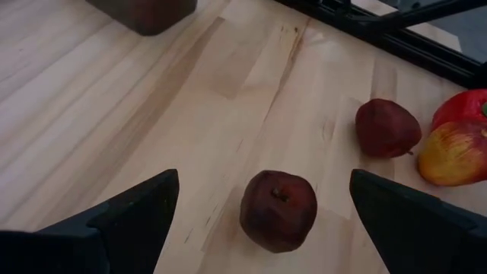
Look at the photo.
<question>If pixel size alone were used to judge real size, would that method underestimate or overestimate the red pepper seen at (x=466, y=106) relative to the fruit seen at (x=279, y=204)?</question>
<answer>underestimate</answer>
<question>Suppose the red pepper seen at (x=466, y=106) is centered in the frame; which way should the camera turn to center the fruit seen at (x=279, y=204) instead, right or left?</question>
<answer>left</answer>
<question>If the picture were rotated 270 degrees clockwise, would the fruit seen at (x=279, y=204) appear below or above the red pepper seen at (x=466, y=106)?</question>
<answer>below</answer>
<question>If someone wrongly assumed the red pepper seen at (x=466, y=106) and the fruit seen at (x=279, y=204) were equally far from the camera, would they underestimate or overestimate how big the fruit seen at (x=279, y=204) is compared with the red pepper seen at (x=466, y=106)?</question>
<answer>overestimate</answer>
